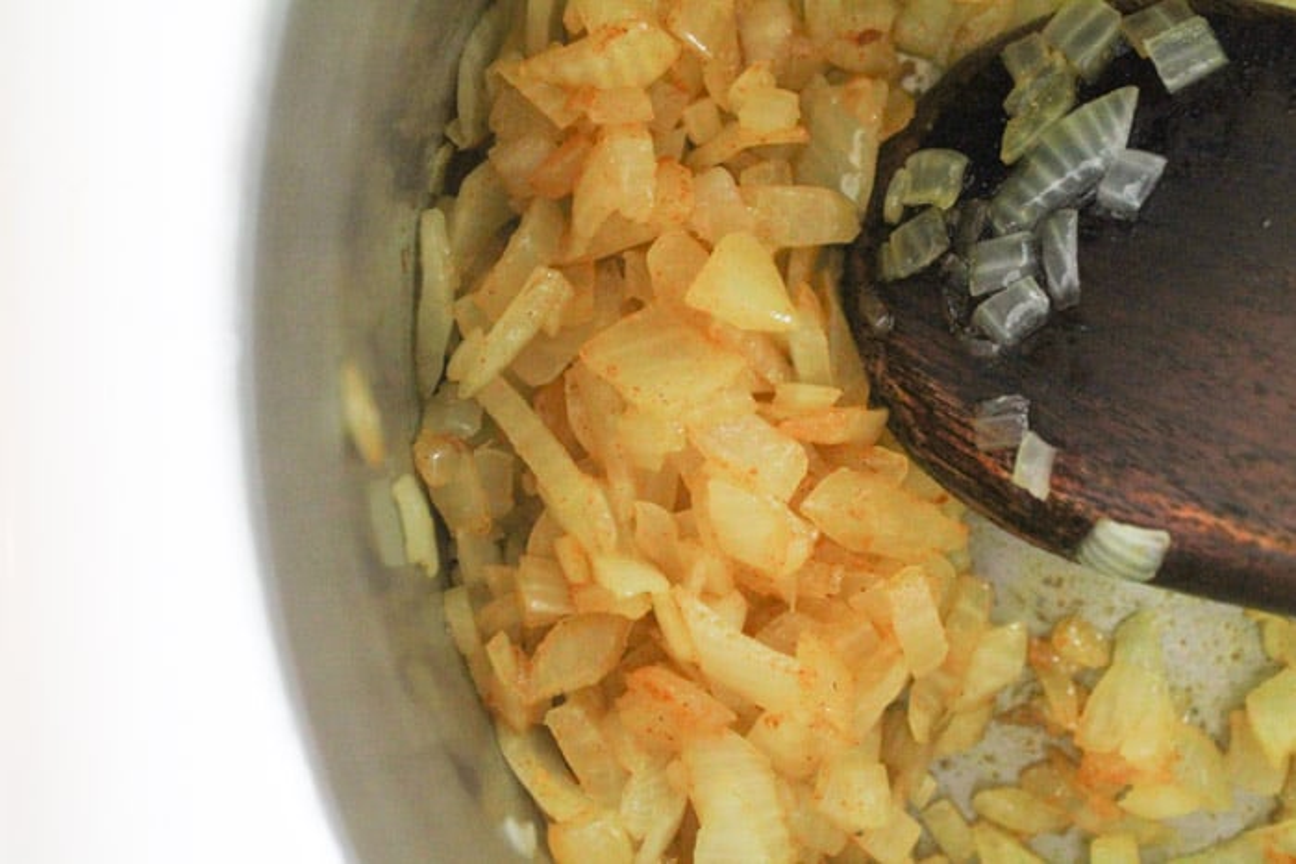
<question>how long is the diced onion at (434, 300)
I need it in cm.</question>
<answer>2.4 cm</answer>
